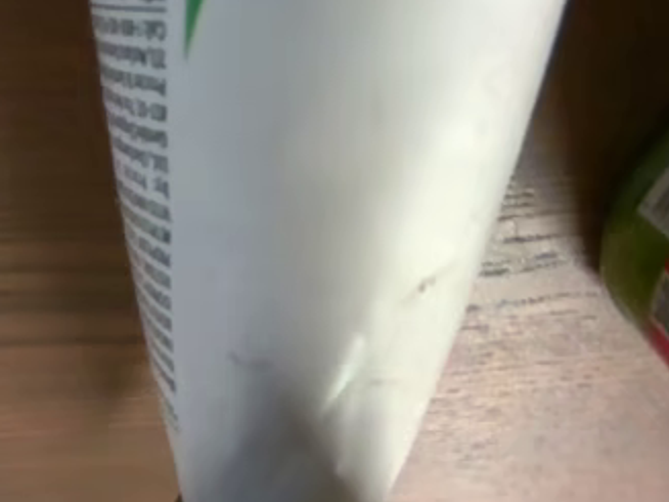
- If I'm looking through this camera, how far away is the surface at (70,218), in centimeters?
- 13.4 cm
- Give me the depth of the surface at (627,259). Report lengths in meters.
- 0.146 m
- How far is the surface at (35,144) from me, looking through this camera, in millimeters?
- 124 mm
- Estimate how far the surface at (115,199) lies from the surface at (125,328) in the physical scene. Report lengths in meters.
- 0.034 m
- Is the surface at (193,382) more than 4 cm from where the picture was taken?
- Yep
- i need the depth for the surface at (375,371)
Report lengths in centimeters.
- 6.0 cm
